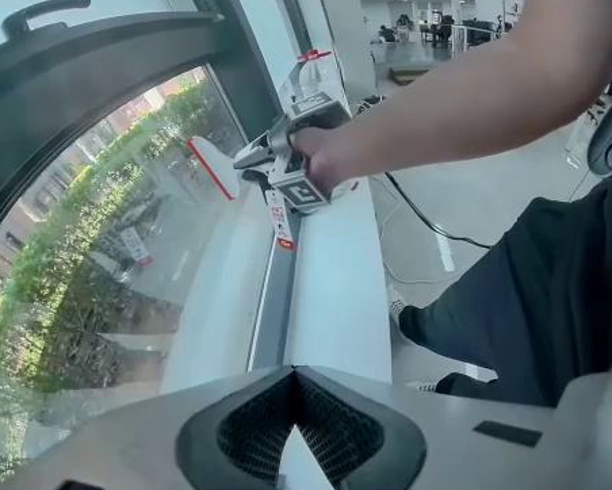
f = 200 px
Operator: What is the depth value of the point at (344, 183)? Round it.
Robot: 84cm
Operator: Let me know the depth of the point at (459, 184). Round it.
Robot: 131cm
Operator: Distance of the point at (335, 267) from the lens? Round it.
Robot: 67cm
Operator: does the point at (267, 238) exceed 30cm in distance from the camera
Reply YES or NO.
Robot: YES
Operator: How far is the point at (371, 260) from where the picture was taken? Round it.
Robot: 65cm
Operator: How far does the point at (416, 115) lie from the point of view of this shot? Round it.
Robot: 16cm
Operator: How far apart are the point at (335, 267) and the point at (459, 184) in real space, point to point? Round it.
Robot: 132cm
